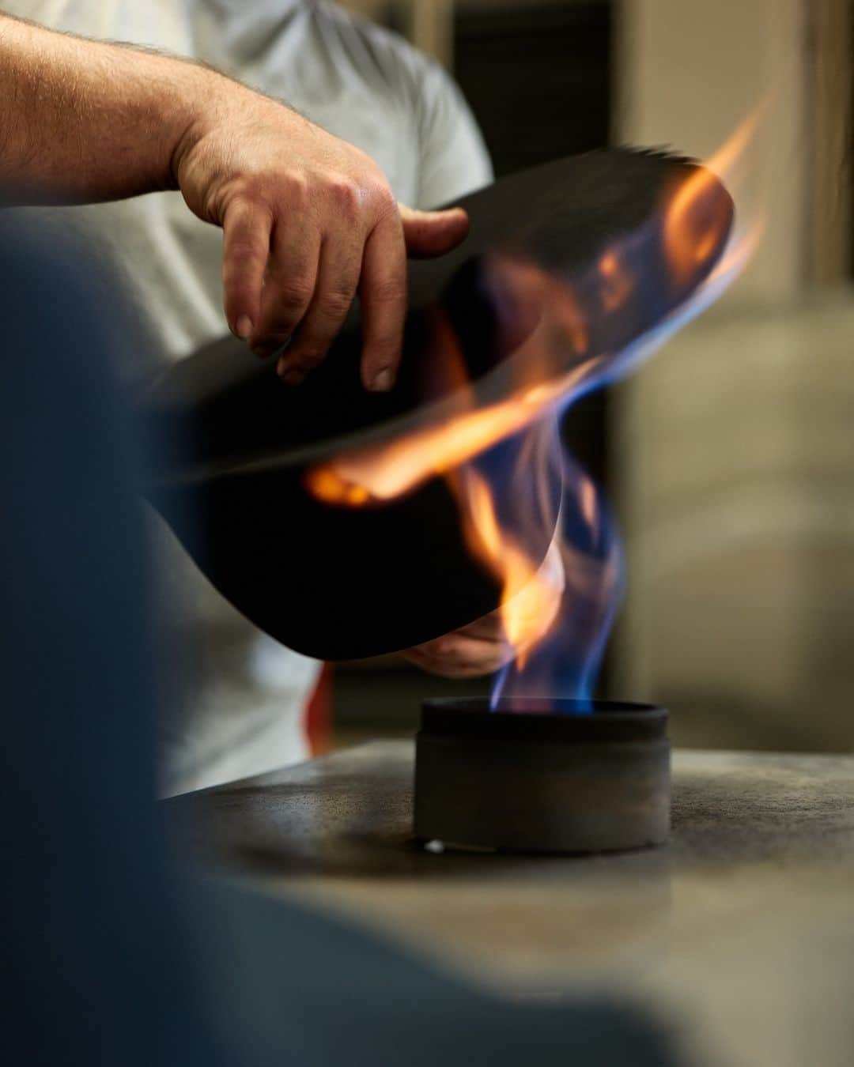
(1) Estimate the camera's range to pixel (x=264, y=461). Report lengths in inches.
Solution: 35.5in
(2) How far from the camera would you say the black felt hat is (inches)?
Solution: 36.4in
(3) Say whether the burner base is located less than 24in from the camera that shot this. Answer yes or no.
Solution: No
(4) Estimate how far from the lens pixel (x=215, y=485) is. Report lengths in inches.
Solution: 35.7in
(5) In the actual world, the black felt hat at (x=333, y=410) is how far from the burner base at (x=542, y=774) (inches)?
Solution: 8.4in
(6) Where along the depth axis is pixel (x=611, y=739), counting from the camera (inches)?
Solution: 33.1in
